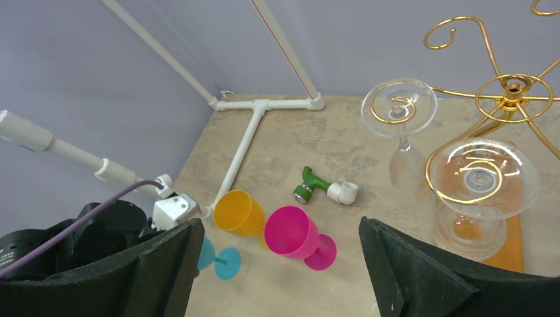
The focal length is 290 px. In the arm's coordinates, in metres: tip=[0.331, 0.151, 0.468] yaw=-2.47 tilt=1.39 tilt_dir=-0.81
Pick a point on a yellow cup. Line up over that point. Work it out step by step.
Yellow cup: pixel (245, 227)
Where the gripper would land: (396, 301)
Gap right in the picture ~ -0.225 m
Gap up in the picture ~ 0.122 m
Picture right, in the arm's axes = (cos(yaw), sin(yaw)) = (cos(-2.47), sin(-2.47)) = (-0.783, -0.622)
Picture up, in the arm's axes = (-sin(yaw), cos(yaw)) = (0.622, -0.783)
Move = gap right * picture right + gap up * picture up = -0.225 * (-0.783, -0.622) + 0.122 * (0.622, -0.783) = (0.252, 0.044) m
Target = tip + move = (0.331, 0.151) + (0.252, 0.044) = (0.583, 0.195) m
Distance to move = sqrt(0.252**2 + 0.044**2) = 0.256 m
Lined up already (within 0.02 m)? 0.256 >= 0.02, so no
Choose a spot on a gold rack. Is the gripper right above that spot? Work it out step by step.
Gold rack: pixel (512, 102)
Where the gripper would land: (396, 301)
Gap right in the picture ~ 0.166 m
Gap up in the picture ~ 0.127 m
Picture right, in the arm's axes = (cos(yaw), sin(yaw)) = (cos(-2.47), sin(-2.47)) = (-0.783, -0.622)
Picture up, in the arm's axes = (-sin(yaw), cos(yaw)) = (0.622, -0.783)
Move = gap right * picture right + gap up * picture up = 0.166 * (-0.783, -0.622) + 0.127 * (0.622, -0.783) = (-0.051, -0.203) m
Target = tip + move = (0.331, 0.151) + (-0.051, -0.203) = (0.280, -0.052) m
Distance to move = sqrt((-0.051)**2 + (-0.203)**2) = 0.209 m
Lined up (within 0.02 m)? 0.209 >= 0.02, so no
